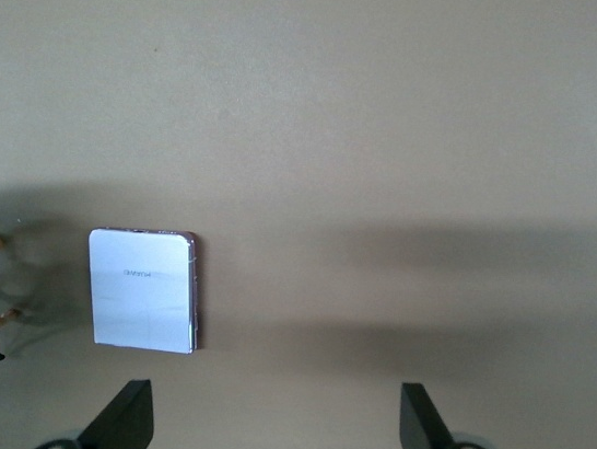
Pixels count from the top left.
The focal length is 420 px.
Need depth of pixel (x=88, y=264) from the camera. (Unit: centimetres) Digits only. 30.9
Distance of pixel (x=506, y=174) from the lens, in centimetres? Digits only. 26.4
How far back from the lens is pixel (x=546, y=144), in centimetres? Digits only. 25.9
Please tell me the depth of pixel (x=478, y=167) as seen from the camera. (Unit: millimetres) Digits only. 266
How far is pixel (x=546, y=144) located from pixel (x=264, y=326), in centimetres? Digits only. 22.0
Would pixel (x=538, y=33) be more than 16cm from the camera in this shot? yes
